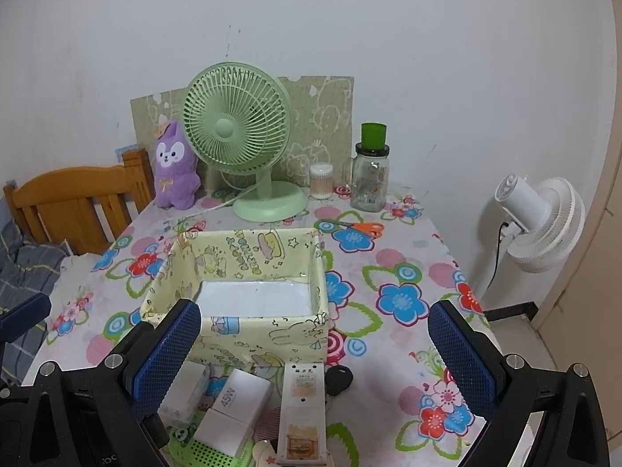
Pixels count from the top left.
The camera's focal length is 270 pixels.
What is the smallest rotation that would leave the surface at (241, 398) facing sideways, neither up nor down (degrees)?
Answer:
87
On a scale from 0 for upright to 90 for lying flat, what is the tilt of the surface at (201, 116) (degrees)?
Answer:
8
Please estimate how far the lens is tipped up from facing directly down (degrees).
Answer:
56
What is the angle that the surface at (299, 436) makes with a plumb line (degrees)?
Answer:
82
